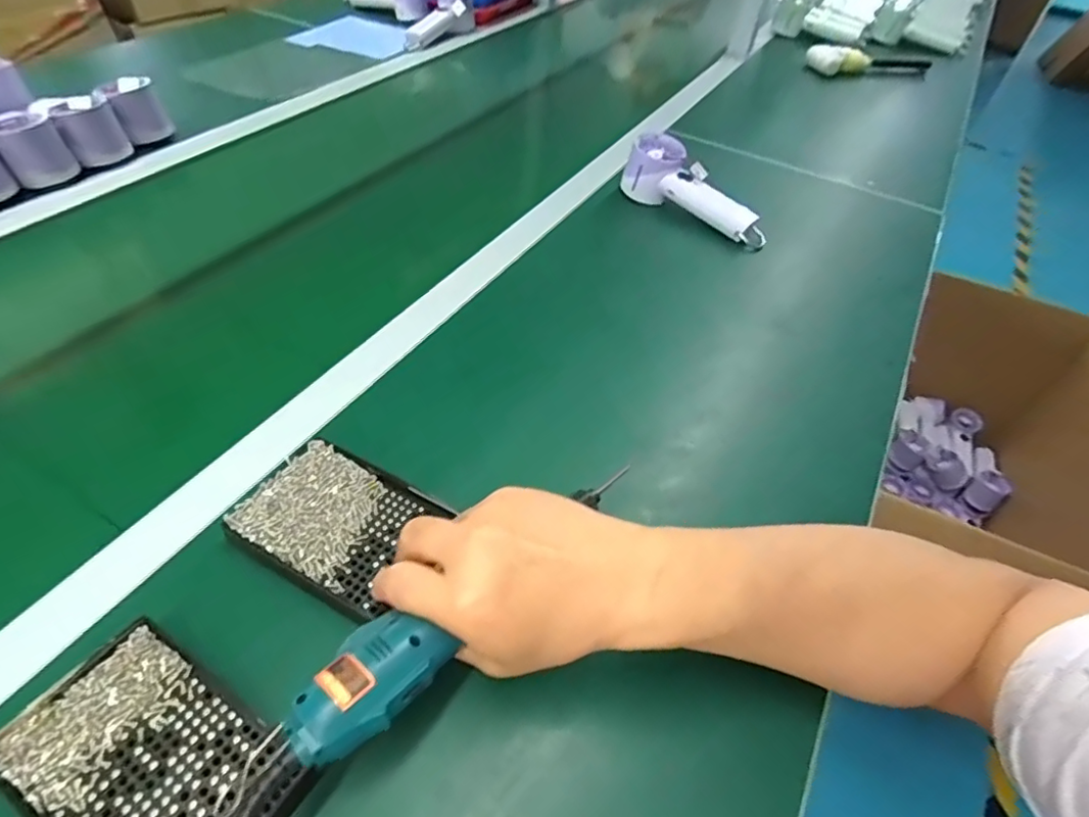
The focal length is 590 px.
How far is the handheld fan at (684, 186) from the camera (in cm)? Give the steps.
Opposite edges: (620, 181), (766, 241)
True size ~ 18.8 cm
Size in the image = sqrt((766 - 620)**2 + (241 - 181)**2) = 158 px
Depth = focal length * true size / size in the image = 590 * 18.8 / 158 = 70.2 cm
